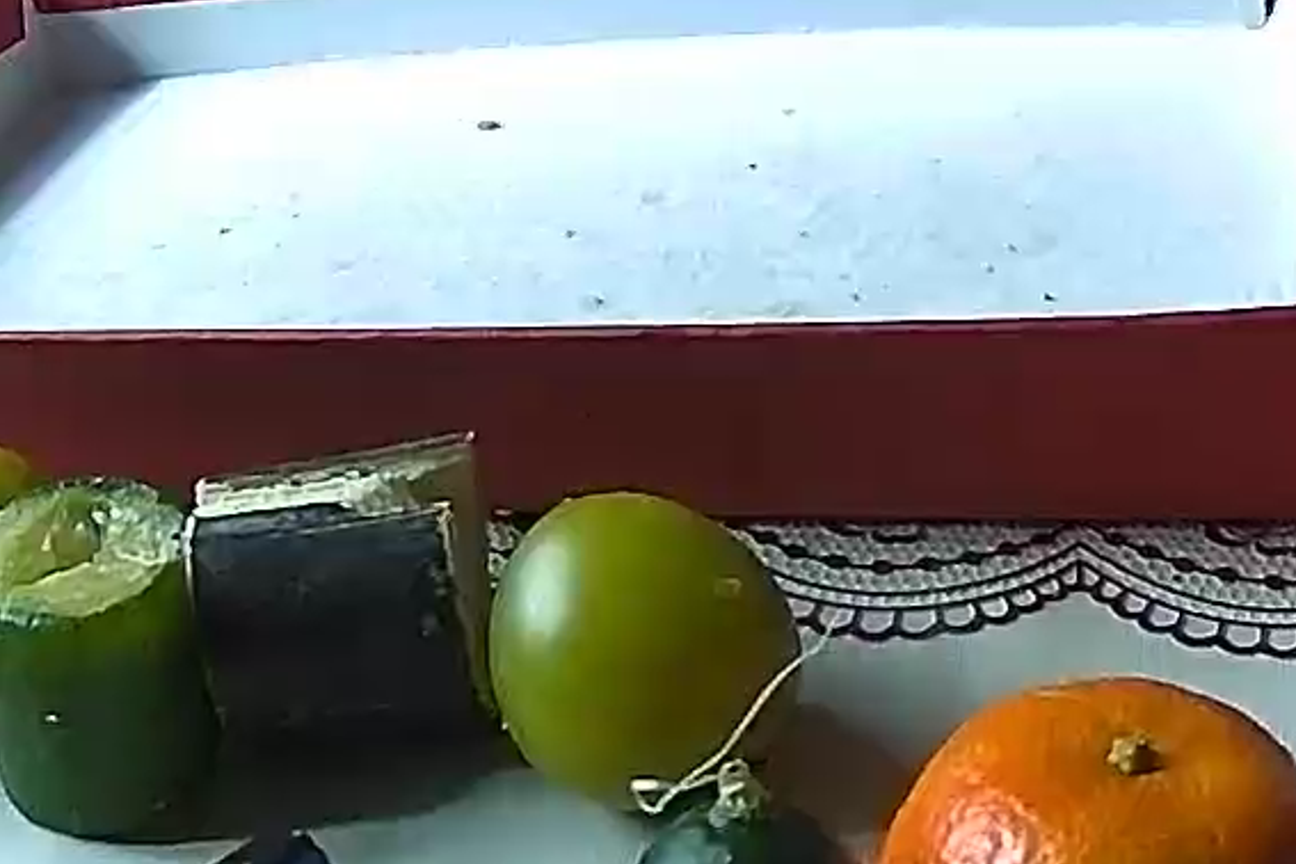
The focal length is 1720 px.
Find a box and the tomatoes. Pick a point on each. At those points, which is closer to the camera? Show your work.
Box: at (547, 417), depth ≈ 22.3 cm
Tomatoes: at (643, 645), depth ≈ 18.1 cm
Depths: 18.1 < 22.3
Answer: tomatoes
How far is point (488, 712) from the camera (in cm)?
19.8
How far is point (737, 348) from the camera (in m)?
0.215
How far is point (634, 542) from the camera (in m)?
0.187
